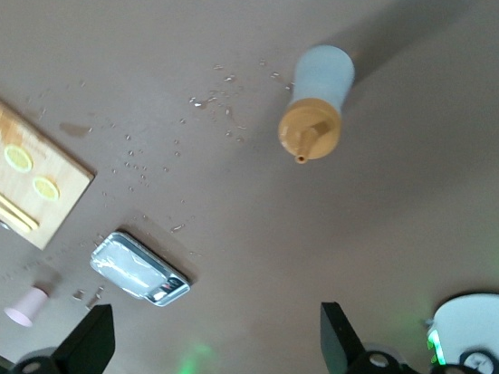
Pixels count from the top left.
[request] If I'm looking through this camera, how far away is the bottle? Use metres.
[reply] 0.303 m
[request] What's the bottle's width? Use metres.
[reply] 0.049 m
[request] Distance of the pink cup from the lens? Use metres.
[reply] 0.945 m
